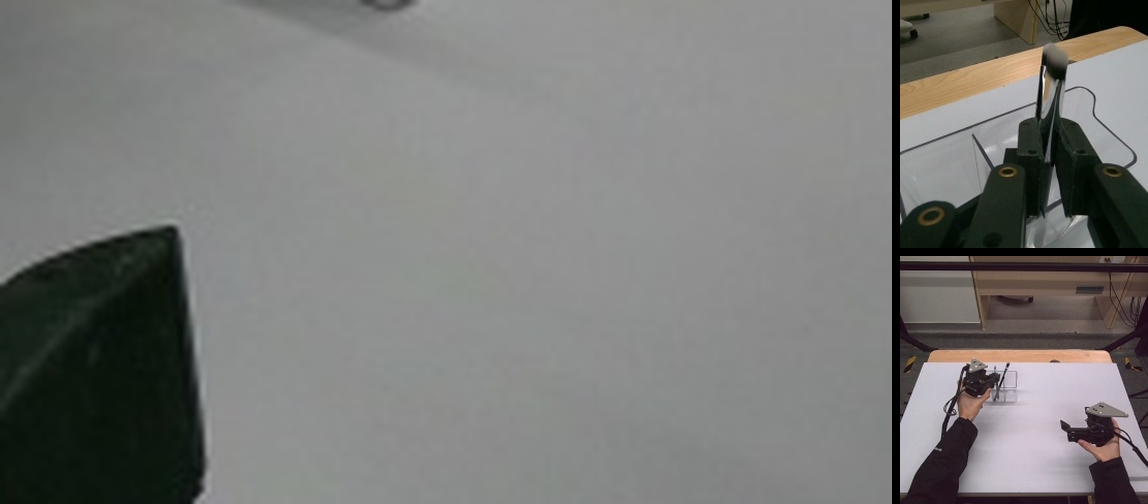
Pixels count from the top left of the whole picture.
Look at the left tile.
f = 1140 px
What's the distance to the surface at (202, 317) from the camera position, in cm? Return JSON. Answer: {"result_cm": 26}
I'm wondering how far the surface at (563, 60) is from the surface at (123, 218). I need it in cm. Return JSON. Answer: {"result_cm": 12}
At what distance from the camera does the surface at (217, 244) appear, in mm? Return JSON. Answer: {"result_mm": 275}
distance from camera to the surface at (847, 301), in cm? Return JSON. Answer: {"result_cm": 23}
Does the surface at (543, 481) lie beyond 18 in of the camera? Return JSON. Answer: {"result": false}
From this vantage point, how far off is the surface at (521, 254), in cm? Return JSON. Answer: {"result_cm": 26}
